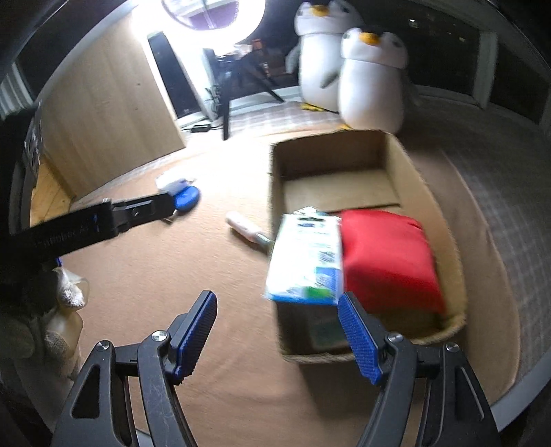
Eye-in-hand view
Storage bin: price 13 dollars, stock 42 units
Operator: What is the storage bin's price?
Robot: 13 dollars
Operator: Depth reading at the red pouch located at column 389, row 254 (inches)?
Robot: 6.4
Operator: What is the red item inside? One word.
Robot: Box
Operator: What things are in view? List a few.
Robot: Cardboard box, penguin plushies, ring light, gripper
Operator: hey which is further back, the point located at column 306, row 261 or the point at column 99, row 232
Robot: point located at column 306, row 261
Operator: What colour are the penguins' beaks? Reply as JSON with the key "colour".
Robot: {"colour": "orange"}
